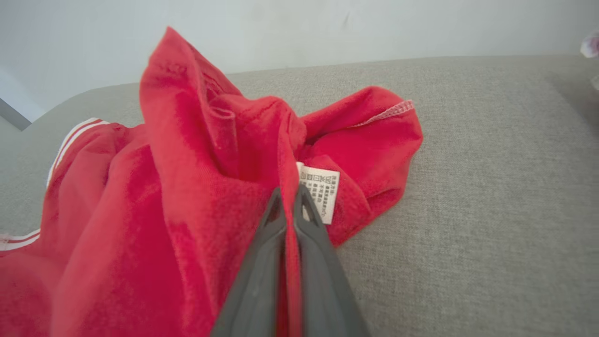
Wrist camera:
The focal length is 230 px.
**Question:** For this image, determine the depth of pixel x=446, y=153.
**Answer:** ~0.154 m

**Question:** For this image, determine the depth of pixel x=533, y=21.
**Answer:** ~0.310 m

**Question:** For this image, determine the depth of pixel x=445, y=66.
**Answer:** ~0.237 m

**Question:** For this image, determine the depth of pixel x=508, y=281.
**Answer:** ~0.102 m

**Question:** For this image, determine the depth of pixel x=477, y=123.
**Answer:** ~0.165 m

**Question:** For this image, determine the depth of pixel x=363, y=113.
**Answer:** ~0.149 m

